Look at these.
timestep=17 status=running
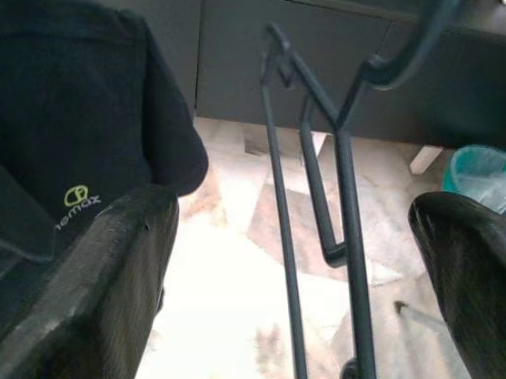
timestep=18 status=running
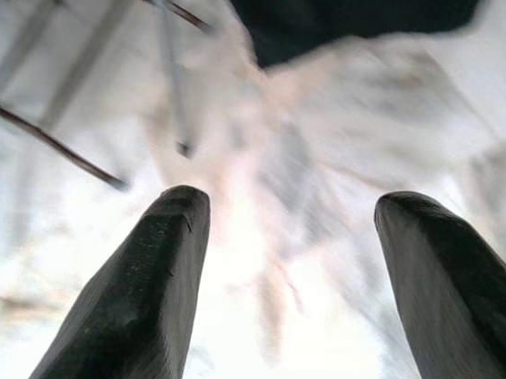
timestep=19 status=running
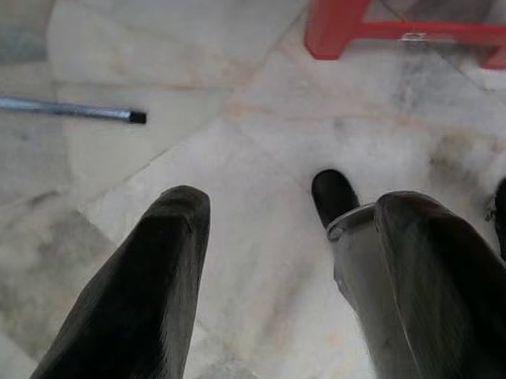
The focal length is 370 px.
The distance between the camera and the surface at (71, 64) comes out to 69 centimetres.
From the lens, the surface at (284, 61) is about 63 centimetres away.
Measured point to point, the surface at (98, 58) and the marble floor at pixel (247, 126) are 30 centimetres apart.
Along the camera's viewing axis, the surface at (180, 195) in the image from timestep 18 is 9 centimetres out.
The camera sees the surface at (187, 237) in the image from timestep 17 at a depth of 94 centimetres.
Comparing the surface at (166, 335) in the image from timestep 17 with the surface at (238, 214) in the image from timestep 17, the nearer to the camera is the surface at (166, 335) in the image from timestep 17.
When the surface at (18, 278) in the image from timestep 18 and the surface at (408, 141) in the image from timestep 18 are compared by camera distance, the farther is the surface at (18, 278) in the image from timestep 18.
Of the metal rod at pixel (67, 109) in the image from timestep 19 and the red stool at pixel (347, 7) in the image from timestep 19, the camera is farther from the metal rod.
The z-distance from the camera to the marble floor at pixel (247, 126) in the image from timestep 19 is 65 centimetres.
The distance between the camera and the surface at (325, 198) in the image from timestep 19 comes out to 61 centimetres.
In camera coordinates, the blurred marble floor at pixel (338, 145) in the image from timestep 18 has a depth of 78 centimetres.
